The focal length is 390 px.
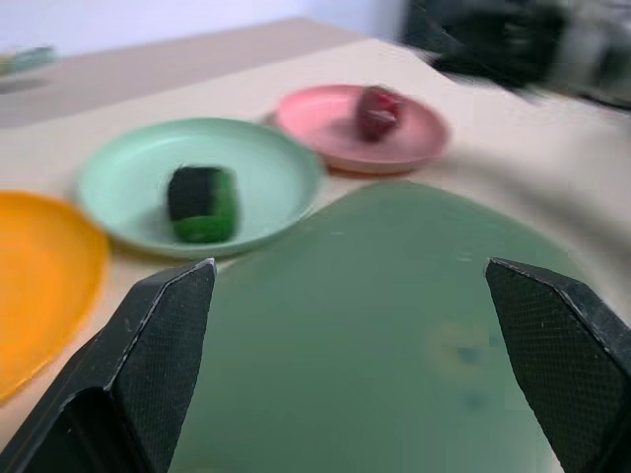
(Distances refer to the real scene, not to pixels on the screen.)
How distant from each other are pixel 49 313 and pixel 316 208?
0.665ft

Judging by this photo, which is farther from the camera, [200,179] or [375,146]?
[375,146]

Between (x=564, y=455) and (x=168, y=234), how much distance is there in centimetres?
26.8

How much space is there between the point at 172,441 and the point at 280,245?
22.3 centimetres

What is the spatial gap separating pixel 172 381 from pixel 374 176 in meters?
0.335

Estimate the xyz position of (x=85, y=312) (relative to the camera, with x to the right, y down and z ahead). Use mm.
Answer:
(-131, 43, 220)

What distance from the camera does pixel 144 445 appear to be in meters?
0.062

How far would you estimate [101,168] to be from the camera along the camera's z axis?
0.319 meters

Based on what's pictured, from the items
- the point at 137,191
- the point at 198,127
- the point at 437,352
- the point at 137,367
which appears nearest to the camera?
the point at 137,367

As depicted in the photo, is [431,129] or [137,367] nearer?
[137,367]

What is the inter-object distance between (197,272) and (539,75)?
12.32 inches

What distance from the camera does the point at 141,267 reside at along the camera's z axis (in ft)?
0.863

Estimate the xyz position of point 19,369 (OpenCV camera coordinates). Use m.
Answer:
(-0.152, 0.068, 0.198)

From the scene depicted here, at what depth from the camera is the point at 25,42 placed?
0.523 metres

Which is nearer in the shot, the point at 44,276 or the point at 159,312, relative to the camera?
the point at 159,312

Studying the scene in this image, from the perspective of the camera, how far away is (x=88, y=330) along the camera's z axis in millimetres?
222

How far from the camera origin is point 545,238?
329mm

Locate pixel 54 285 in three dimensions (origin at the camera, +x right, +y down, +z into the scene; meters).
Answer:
(-0.162, 0.030, 0.241)

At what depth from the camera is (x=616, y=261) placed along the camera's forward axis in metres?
0.319

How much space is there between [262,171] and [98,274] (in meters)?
0.171

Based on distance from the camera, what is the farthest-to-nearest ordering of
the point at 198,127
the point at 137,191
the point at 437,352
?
the point at 198,127
the point at 137,191
the point at 437,352

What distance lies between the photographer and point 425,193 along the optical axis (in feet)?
1.201

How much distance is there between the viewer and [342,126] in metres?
0.460
